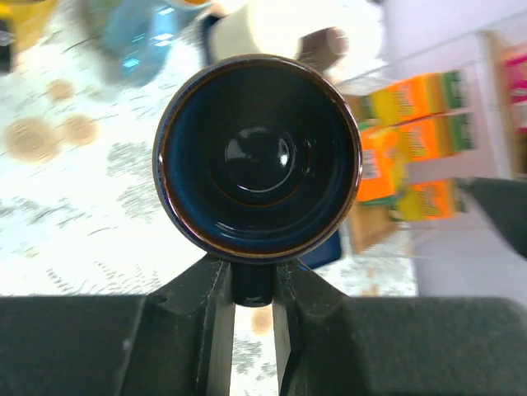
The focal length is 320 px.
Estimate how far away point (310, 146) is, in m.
0.110
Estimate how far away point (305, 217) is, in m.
0.109
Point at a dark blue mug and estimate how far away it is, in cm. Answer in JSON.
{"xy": [258, 157], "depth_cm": 11.4}
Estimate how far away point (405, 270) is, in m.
0.732
